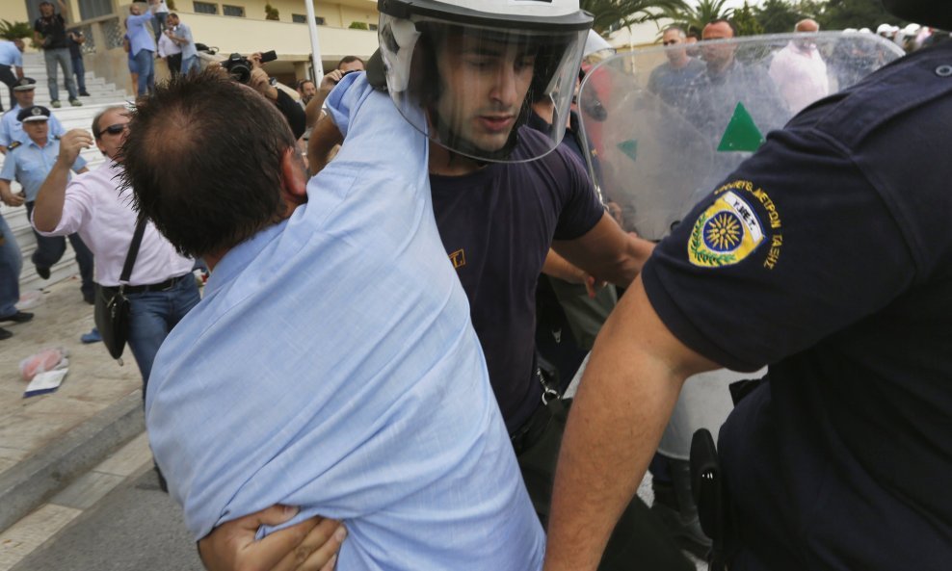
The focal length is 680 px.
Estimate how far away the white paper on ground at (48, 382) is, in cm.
452.3
